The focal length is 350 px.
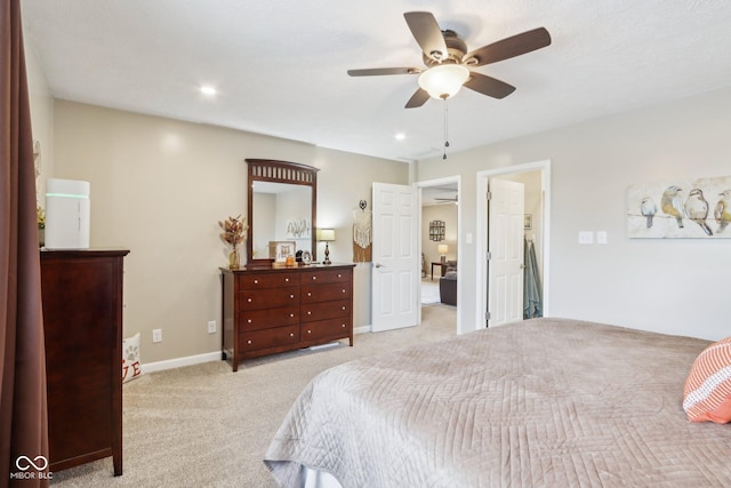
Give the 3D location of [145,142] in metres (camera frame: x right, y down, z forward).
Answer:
(-2.03, -0.94, 3.26)

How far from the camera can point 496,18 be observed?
181cm

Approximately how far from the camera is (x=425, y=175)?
5.07 metres

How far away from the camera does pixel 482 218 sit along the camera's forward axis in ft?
14.3

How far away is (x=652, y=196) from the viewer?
295 cm

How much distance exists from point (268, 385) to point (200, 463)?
1.04m

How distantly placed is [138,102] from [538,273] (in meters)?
5.33

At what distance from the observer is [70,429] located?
174cm

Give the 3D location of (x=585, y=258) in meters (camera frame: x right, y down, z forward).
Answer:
(2.11, 0.14, 3.38)

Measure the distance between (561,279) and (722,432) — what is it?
108 inches

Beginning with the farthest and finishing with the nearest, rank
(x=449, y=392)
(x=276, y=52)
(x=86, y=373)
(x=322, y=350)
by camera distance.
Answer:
(x=322, y=350) → (x=276, y=52) → (x=86, y=373) → (x=449, y=392)

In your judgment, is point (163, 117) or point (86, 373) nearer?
point (86, 373)

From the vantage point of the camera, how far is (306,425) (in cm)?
145

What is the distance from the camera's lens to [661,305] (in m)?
2.91

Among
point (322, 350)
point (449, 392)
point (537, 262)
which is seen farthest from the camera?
point (537, 262)

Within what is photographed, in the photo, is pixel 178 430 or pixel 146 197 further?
pixel 146 197

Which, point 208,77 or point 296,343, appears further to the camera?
point 296,343

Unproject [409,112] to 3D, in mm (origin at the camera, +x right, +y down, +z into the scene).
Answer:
(393, -1175, 3150)

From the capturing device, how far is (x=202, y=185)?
3.54 meters

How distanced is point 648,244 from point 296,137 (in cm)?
354

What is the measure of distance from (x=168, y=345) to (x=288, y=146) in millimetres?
2438

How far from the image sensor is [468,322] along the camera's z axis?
4434 millimetres

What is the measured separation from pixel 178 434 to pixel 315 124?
278cm
